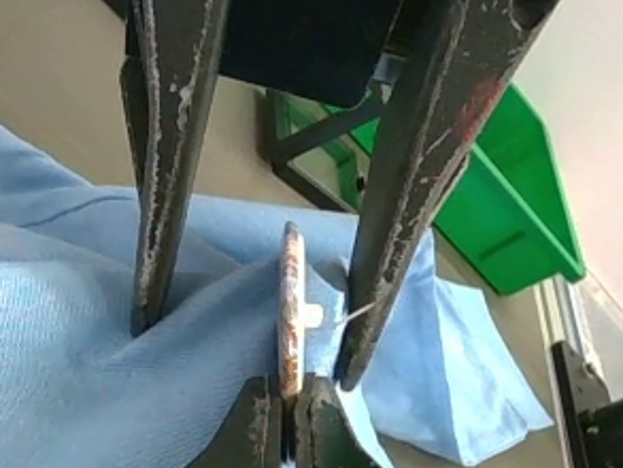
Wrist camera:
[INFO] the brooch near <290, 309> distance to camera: 14.1 cm
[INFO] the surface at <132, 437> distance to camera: 17.0 cm
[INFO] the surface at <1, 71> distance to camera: 32.2 cm
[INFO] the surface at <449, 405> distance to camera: 40.6 cm
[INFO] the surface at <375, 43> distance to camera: 19.4 cm
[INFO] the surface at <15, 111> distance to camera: 31.6 cm
